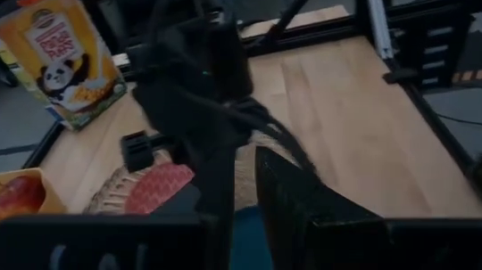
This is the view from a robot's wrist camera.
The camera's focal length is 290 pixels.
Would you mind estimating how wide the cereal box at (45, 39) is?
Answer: 26.4 cm.
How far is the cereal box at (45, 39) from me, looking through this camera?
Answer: 56.7 cm.
